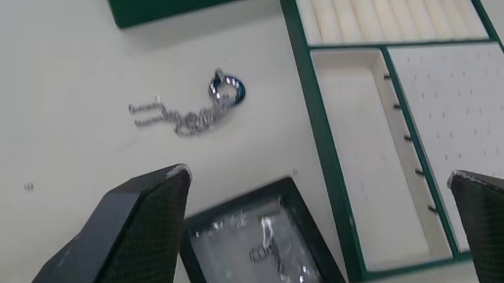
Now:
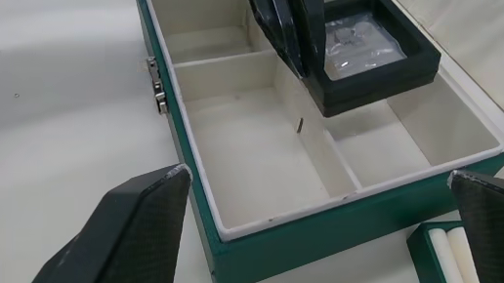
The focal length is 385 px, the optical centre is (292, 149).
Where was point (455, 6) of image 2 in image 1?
out of view
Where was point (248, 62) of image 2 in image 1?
out of view
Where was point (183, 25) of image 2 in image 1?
out of view
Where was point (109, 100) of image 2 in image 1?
out of view
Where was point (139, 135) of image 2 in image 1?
out of view
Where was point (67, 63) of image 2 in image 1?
out of view
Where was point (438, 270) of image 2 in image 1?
[296, 8]
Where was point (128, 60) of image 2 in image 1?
out of view
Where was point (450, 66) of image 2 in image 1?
out of view
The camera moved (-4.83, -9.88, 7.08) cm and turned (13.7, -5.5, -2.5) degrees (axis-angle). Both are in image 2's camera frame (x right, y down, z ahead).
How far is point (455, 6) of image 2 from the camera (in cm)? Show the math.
Same point in image 1: out of view, so can't triangulate
Depth by eye ≈ 25.9 cm
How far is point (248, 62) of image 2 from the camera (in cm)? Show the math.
Same point in image 1: out of view, so can't triangulate
Depth by eye ≈ 26.9 cm
